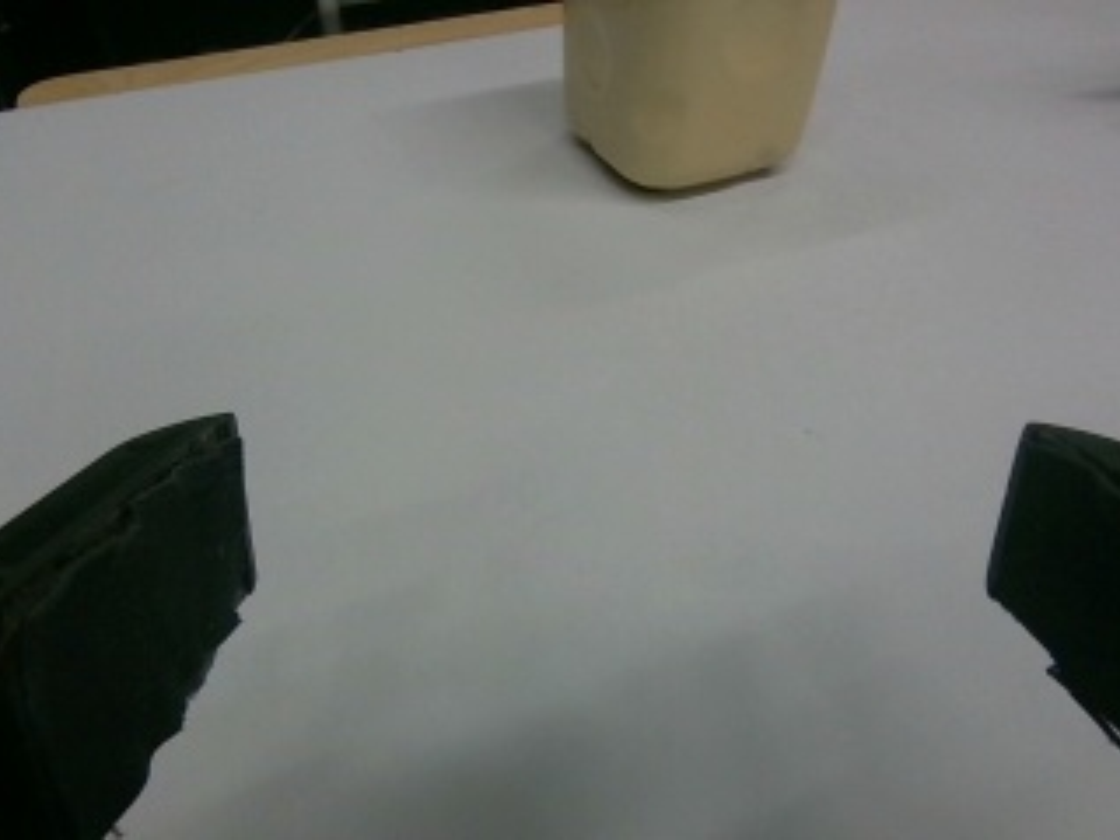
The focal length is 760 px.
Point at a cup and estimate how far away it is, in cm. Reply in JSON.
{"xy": [698, 89], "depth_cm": 26.9}
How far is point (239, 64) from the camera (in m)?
0.448
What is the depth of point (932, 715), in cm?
16.0
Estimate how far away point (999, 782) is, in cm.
15.1
